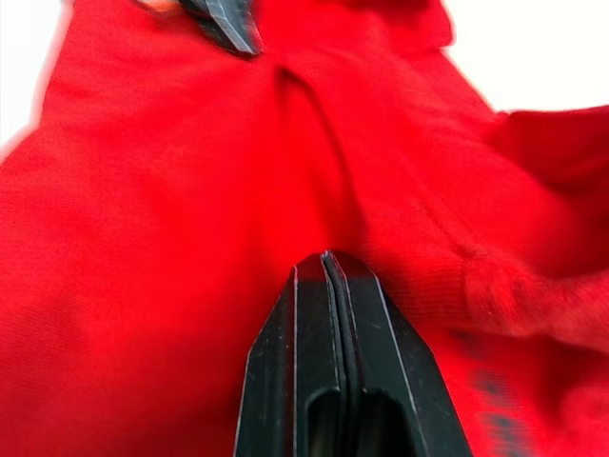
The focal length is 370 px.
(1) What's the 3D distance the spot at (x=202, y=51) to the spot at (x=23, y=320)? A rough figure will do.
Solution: around 0.11 meters
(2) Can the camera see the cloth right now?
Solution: yes
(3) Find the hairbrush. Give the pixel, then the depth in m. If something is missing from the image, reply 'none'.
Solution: none
